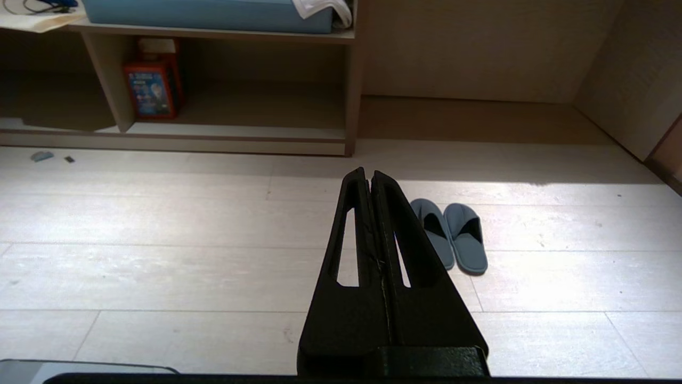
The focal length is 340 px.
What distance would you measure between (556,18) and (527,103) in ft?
1.298

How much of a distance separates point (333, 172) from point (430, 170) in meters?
0.356

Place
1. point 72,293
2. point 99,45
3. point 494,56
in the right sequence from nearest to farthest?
1. point 72,293
2. point 99,45
3. point 494,56

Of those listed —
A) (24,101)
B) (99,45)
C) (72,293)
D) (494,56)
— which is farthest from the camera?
(494,56)

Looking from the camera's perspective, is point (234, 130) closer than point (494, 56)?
Yes

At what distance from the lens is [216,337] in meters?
0.742

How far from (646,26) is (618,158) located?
20.58 inches

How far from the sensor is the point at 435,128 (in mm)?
1486

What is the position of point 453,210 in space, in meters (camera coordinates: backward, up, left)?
(-1.077, -0.060, -0.349)

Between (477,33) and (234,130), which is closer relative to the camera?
(234,130)

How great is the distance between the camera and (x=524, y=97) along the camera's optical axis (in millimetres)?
1726

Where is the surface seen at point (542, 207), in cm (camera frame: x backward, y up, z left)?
(-113.5, -5.4, -66.3)

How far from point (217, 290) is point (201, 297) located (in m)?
0.038

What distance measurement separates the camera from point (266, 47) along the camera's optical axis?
1489 millimetres

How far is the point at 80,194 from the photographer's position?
105.2 centimetres

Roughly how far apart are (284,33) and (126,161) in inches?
27.85

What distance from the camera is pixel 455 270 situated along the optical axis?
3.022 feet

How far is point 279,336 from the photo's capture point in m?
0.754

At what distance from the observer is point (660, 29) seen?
4.270 ft

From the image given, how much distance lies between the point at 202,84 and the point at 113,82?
41.4 cm

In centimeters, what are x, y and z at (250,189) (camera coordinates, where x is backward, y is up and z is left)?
(-112.7, 0.8, 29.9)

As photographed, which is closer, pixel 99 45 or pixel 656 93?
pixel 99 45

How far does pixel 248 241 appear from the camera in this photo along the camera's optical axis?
95.8cm
